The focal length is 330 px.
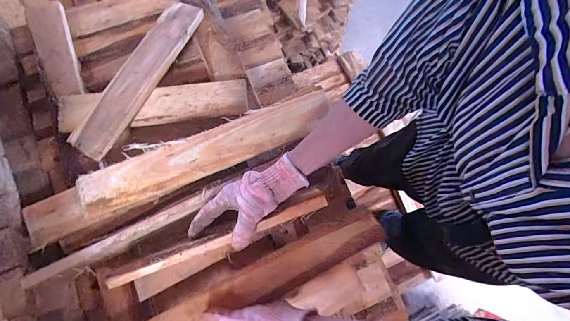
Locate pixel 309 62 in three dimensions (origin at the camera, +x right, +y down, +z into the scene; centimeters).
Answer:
(13.0, -52.7, 175.4)

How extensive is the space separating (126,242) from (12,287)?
16.7cm

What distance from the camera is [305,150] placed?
44.8 cm

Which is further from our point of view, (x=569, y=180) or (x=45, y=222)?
(x=45, y=222)

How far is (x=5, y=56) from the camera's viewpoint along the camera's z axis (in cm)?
67.1

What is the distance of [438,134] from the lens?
52.5 cm

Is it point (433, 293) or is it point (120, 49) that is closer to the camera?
point (120, 49)

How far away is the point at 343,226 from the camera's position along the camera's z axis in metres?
0.51

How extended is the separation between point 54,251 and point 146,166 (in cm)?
20.3

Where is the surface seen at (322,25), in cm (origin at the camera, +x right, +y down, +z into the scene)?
(16.7, -60.6, 145.7)

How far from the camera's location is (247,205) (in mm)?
442

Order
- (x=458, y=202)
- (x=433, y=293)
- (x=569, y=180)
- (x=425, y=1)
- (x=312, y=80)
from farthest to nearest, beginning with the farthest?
(x=433, y=293), (x=312, y=80), (x=458, y=202), (x=425, y=1), (x=569, y=180)

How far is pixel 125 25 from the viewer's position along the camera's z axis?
708 millimetres

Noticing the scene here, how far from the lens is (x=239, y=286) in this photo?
0.48 meters

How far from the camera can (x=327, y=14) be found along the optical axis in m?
1.40

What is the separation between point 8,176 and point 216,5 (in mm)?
496

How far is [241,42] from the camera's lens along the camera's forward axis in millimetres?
681

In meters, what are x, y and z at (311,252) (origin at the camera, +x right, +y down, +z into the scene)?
(0.041, 0.140, 0.495)

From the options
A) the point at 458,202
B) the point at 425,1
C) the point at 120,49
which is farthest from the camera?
the point at 120,49

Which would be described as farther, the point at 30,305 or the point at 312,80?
the point at 312,80

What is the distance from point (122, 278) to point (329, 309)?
1.005 feet

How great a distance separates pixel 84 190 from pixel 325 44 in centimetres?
137.4

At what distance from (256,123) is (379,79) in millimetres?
207
